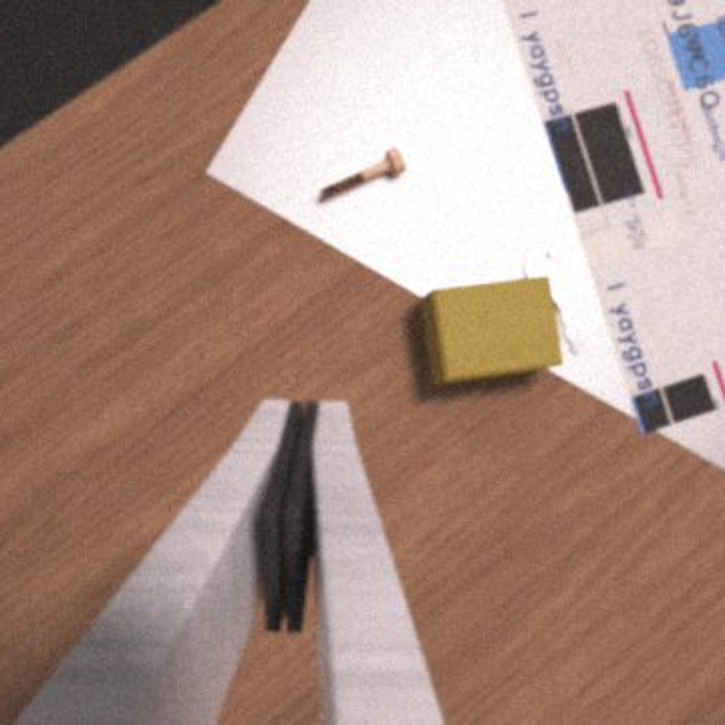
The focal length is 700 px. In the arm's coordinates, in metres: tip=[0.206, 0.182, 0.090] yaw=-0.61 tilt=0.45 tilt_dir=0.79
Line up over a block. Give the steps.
Block: at (492, 329)
Spot straight below the gripper: (305, 425)
Offset right in the image ≈ 0.073 m
Offset up in the image ≈ 0.040 m
Image right, in the arm's axes = (cos(yaw), sin(yaw)) = (cos(-0.61), sin(-0.61)) = (0.820, -0.573)
Image up, in the arm's axes = (-sin(yaw), cos(yaw)) = (0.573, 0.820)
Move = offset right × image right + offset up × image up = 0.073 × (0.820, -0.573) + 0.040 × (0.573, 0.820) = (0.083, -0.009) m
New position = tip + move = (0.206, 0.182) + (0.083, -0.009) = (0.289, 0.173) m
Distance to move = √(0.083² + (-0.009)²) = 0.083 m
Lined up already (within 0.02 m)? 0.083 ≥ 0.02, so no
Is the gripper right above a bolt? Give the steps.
Bolt: at (371, 172)
Spot straight below the gripper: (305, 425)
Offset right in the image ≈ 0.025 m
Offset up in the image ≈ 0.108 m
Image right, in the arm's axes = (cos(yaw), sin(yaw)) = (cos(-0.61), sin(-0.61)) = (0.820, -0.573)
Image up, in the arm's axes = (-sin(yaw), cos(yaw)) = (0.573, 0.820)
Move = offset right × image right + offset up × image up = 0.025 × (0.820, -0.573) + 0.108 × (0.573, 0.820) = (0.082, 0.074) m
New position = tip + move = (0.206, 0.182) + (0.082, 0.074) = (0.288, 0.256) m
Distance to move = √(0.082² + 0.074²) = 0.110 m
Lined up (within 0.02 m)? 0.110 ≥ 0.02, so no
